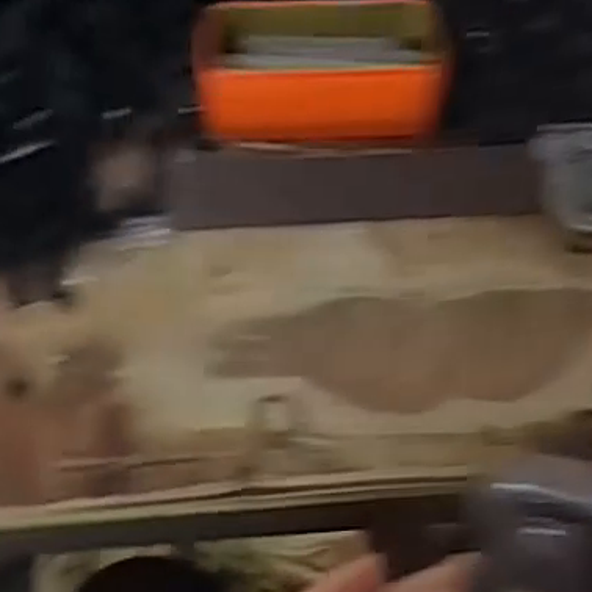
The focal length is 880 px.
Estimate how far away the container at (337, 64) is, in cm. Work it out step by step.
Endpoints: (193, 75), (452, 70)
Real size ≈ 16.2 cm
Size in the image = √((452 − 193)² + (75 − 70)²) = 259 px
Distance from the camera = focal length × real size / size in the image = 880 × 16.2 / 259 = 55.0 cm
